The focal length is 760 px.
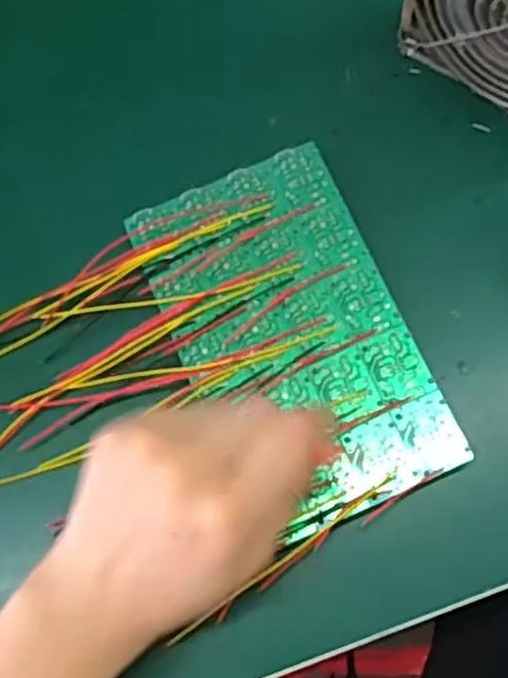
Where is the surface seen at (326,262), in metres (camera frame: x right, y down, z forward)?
(0.036, -0.037, 0.364)

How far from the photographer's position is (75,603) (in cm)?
28.2

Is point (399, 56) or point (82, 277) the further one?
point (399, 56)

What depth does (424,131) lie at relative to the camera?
39.9 cm

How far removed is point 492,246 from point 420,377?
8.6 centimetres

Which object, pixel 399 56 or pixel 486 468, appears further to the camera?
pixel 399 56

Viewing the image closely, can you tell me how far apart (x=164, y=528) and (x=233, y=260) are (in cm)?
14.8

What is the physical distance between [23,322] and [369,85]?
218mm

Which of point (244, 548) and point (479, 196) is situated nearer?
point (244, 548)

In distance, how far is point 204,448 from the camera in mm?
268

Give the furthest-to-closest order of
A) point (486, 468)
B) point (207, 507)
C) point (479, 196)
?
point (479, 196)
point (486, 468)
point (207, 507)

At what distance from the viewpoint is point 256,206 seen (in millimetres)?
375

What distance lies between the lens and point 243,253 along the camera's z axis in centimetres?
37.0

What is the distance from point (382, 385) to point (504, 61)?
0.17m

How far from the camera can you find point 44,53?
1.424 feet

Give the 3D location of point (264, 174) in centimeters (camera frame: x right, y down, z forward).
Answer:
(0.6, -8.2, 38.0)

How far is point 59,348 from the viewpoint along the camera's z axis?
1.225 feet

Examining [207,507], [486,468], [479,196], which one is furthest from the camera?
[479,196]

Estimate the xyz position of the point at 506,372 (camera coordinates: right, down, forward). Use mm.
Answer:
(124, 16, 364)

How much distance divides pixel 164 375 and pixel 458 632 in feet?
1.12

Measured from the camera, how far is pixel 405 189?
0.39 m

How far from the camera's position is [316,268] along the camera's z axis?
0.36 metres

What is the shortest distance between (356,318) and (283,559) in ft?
0.38
